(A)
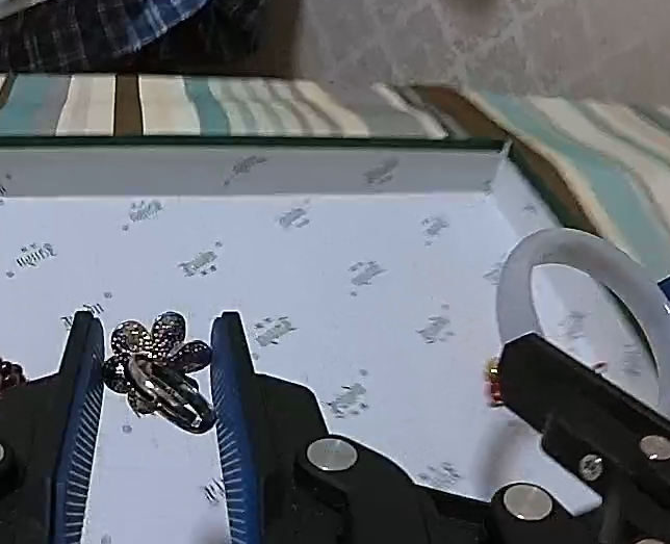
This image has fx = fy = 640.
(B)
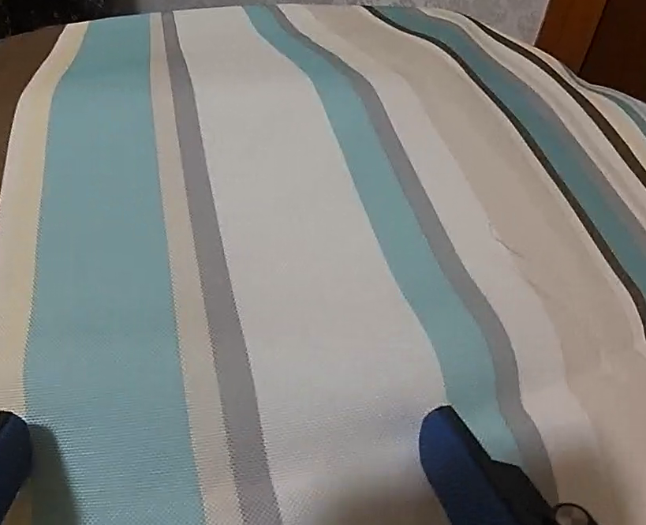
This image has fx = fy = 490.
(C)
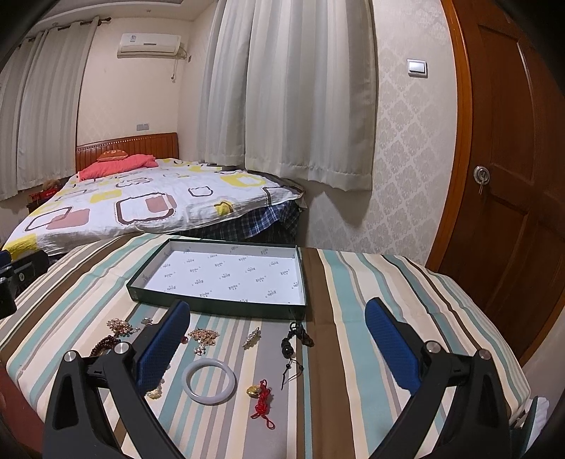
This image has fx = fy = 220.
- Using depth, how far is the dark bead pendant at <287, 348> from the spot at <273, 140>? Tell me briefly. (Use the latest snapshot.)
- Estimated: 1069 mm.
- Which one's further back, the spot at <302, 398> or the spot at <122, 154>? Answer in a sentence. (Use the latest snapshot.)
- That's the spot at <122, 154>.
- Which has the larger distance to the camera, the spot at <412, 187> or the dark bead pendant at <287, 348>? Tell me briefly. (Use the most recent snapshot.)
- Probably the spot at <412, 187>.
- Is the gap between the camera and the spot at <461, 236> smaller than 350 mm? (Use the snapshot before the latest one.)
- yep
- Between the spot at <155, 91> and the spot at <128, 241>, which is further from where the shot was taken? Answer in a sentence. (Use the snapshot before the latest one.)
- It's the spot at <155, 91>.
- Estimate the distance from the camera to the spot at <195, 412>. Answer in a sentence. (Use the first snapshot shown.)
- That's 124 mm.
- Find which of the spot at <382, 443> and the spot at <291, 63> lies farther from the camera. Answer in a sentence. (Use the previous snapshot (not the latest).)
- The spot at <291, 63> is deeper.
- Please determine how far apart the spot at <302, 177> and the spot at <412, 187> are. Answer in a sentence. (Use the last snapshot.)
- It comes to 546 mm.
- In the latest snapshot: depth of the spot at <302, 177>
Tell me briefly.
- Depth: 1066 mm.
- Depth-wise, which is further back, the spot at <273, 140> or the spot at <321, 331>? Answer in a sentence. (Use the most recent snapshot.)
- It's the spot at <273, 140>.
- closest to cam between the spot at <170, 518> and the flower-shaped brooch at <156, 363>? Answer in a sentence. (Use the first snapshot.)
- I'd say the flower-shaped brooch at <156, 363>.
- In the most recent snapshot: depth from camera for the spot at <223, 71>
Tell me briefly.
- Somewhere near 1250 mm.
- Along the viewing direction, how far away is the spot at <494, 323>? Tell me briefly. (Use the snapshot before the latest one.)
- About 140 mm from the camera.
